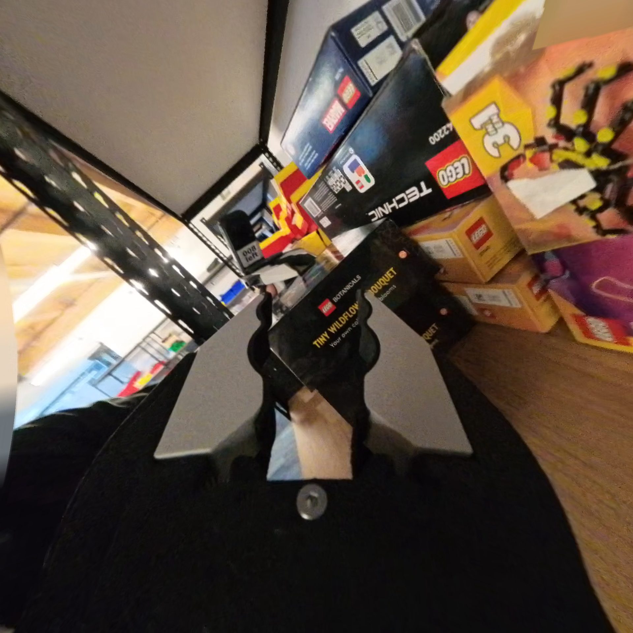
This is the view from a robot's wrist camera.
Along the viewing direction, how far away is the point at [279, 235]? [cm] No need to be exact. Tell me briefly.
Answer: 131cm.
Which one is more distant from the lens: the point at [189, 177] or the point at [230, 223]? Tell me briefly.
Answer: Farther: the point at [189, 177]
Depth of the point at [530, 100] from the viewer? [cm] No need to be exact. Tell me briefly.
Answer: Depth: 9cm.
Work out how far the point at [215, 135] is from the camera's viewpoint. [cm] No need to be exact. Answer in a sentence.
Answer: It's roughly 100cm from the lens.
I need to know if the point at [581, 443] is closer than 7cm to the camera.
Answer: no
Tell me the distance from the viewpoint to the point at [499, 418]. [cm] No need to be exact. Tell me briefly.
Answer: Around 7cm.
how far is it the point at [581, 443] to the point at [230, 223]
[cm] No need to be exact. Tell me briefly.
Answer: About 41cm.
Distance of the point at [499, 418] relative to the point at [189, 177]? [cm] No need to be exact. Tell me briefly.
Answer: Just about 135cm.
